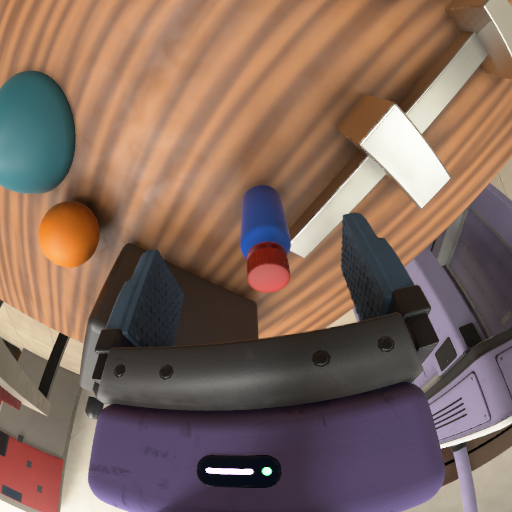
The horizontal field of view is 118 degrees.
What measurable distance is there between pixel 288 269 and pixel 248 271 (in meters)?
0.02

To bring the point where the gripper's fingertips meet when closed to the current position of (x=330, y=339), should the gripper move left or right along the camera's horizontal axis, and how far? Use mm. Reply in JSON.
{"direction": "right", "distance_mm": 21}

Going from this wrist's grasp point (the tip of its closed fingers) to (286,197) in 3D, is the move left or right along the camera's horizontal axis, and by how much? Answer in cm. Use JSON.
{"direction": "right", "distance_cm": 2.6}

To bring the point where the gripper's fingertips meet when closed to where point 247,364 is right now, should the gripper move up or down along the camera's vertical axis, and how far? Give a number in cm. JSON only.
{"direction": "down", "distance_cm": 2.7}

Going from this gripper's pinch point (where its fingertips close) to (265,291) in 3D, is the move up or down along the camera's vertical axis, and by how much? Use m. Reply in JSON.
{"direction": "down", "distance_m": 0.019}

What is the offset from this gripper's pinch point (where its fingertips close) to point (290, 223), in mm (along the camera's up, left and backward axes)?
(30, -31, -83)

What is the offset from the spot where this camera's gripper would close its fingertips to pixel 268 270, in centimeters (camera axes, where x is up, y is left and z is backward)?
(-0.6, -0.8, 0.1)

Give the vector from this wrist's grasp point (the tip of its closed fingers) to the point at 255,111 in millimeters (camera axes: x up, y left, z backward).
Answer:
(101, -1, -20)

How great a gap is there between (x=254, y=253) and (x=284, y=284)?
0.079 ft

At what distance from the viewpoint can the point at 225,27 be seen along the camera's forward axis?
0.361 ft

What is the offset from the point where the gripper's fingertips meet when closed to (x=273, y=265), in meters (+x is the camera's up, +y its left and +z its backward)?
(-0.003, -0.010, 0.004)

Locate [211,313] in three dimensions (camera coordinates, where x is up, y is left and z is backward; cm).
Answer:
(-5.4, 4.2, -22.7)

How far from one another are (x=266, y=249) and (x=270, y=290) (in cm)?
2.4

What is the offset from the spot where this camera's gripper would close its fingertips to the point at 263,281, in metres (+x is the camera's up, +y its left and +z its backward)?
(-0.012, -0.005, -0.004)

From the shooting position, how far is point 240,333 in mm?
233

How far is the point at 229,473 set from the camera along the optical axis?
3.9cm

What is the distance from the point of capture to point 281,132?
16.2 cm

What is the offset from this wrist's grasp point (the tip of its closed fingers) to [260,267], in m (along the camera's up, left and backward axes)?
(-0.004, -0.004, 0.003)

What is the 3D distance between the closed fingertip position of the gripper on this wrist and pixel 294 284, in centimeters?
14.6

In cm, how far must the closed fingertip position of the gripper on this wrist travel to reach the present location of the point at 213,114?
10.5
